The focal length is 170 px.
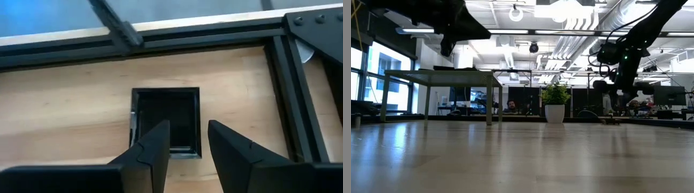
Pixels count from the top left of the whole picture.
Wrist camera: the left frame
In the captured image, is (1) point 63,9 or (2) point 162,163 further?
(1) point 63,9

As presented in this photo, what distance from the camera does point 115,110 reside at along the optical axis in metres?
0.176

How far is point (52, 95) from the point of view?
0.601ft

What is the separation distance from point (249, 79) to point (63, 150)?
0.198 metres

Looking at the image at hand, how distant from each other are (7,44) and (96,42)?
10.7 centimetres

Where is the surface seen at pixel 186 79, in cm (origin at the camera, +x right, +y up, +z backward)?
(1.3, 1.7, -18.0)

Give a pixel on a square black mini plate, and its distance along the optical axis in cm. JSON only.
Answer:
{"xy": [166, 116], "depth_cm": 16.3}

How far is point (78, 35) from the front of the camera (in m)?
0.180

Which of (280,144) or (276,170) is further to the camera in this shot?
(280,144)

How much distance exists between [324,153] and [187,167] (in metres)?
0.115

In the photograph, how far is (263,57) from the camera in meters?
0.180

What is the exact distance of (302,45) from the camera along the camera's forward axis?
0.531 ft

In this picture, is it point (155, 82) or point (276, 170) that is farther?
point (155, 82)

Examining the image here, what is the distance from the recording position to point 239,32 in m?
0.172

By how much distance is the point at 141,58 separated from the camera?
188mm

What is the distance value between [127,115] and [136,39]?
2.92 inches

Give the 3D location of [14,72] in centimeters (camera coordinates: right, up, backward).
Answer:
(-17.9, 2.7, -19.2)

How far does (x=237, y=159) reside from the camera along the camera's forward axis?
0.067 meters
